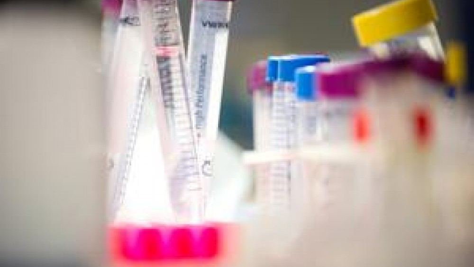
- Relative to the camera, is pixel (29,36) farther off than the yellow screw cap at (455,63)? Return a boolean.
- False
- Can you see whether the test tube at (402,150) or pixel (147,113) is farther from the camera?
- Pixel (147,113).
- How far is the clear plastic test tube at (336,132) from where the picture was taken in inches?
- 22.5 in.
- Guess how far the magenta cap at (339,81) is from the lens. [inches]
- 22.1 in.
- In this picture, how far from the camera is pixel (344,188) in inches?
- 22.3 in.
